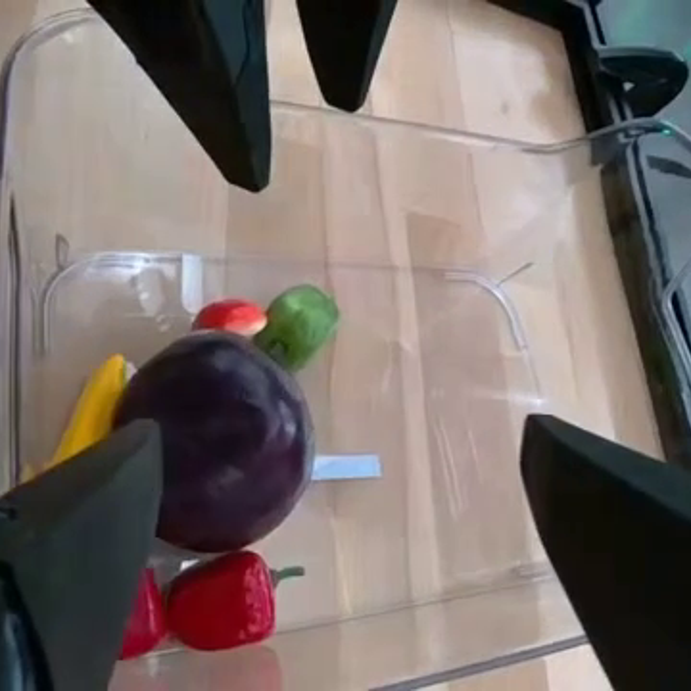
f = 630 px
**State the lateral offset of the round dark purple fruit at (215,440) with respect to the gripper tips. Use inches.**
left: 1.1

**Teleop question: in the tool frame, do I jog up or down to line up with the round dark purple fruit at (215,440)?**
down

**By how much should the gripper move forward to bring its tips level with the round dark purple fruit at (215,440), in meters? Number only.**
0.074

